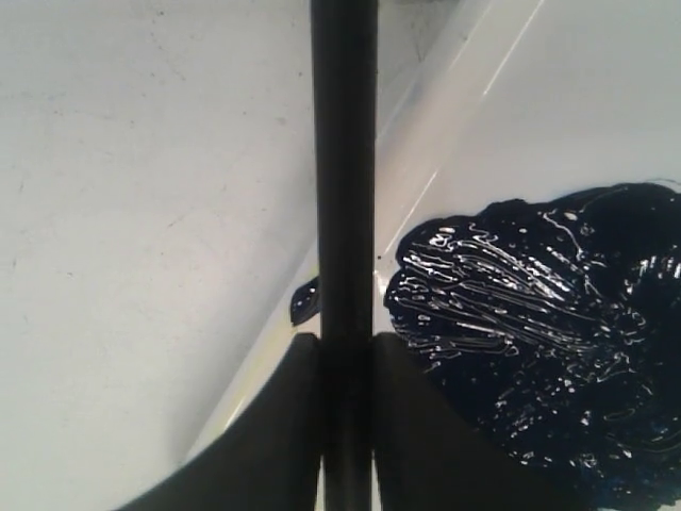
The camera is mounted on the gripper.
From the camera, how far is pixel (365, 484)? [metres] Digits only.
0.112

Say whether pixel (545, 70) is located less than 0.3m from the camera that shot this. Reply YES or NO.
YES

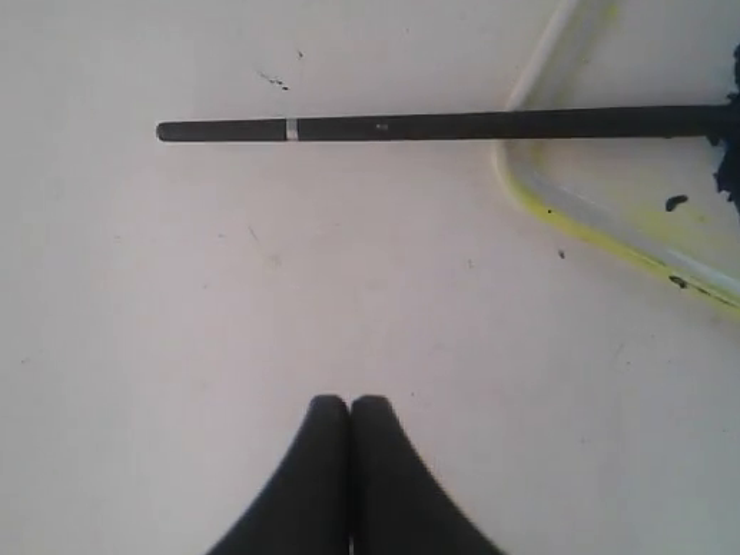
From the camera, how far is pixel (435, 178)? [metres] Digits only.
0.318

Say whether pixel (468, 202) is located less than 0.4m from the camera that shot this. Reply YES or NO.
YES

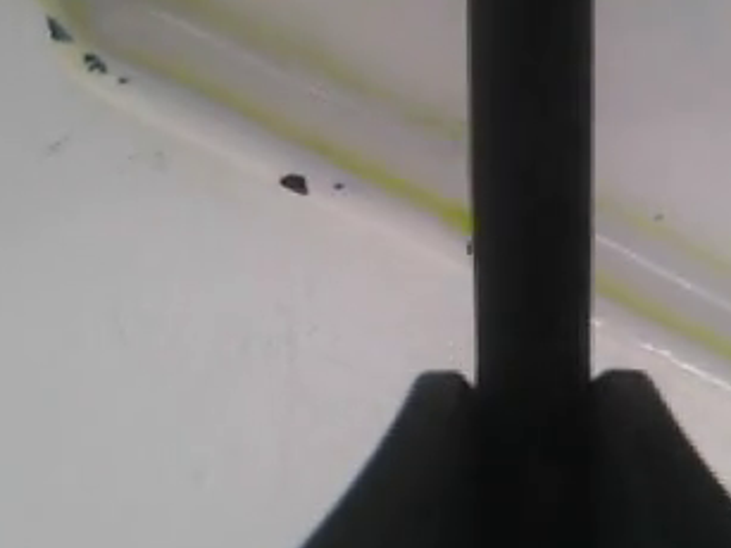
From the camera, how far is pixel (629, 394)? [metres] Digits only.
0.108

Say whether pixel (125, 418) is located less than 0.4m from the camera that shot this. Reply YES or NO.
YES

